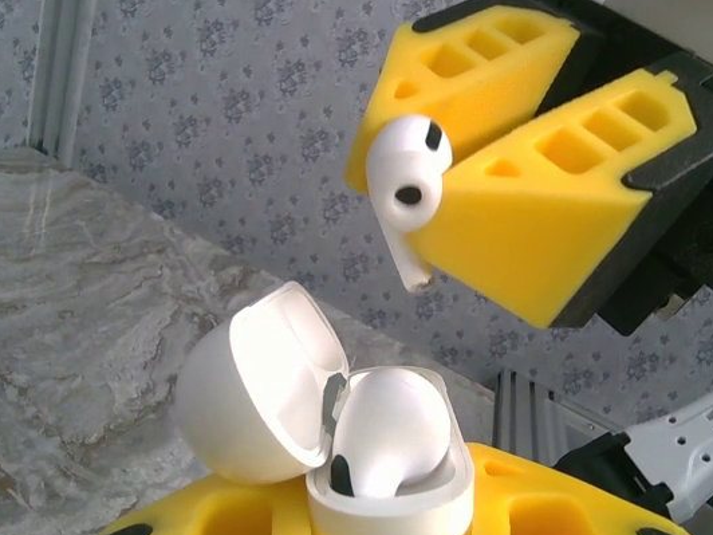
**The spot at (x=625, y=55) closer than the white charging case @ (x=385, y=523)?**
No.

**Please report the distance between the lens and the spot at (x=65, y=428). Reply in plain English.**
Seen from the camera, the spot at (x=65, y=428) lies at a depth of 15.7 inches.

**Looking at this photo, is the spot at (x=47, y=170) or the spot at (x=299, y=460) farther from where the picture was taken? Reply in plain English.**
Comparing how far the spot at (x=47, y=170) and the spot at (x=299, y=460) are from the camera, the farther is the spot at (x=47, y=170).

